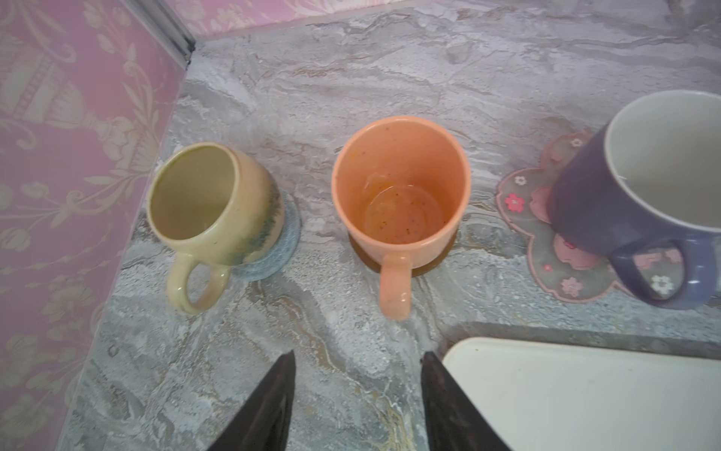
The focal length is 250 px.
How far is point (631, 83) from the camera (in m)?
0.26
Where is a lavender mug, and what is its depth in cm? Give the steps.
Pixel: (624, 203)
Edges: (634, 100), (634, 294)
Apparent size = 294 - 100 = 194 px
True size: about 13.0 cm
Depth = focal length * true size / apparent size = 250 * 13.0 / 194 = 16.8 cm
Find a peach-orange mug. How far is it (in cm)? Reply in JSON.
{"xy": [401, 188], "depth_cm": 25.3}
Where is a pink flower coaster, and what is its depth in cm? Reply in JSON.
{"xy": [554, 258], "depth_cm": 22.3}
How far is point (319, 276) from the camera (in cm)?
26.1
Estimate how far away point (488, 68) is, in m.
0.30
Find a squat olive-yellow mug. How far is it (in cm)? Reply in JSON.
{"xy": [211, 203], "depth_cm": 26.0}
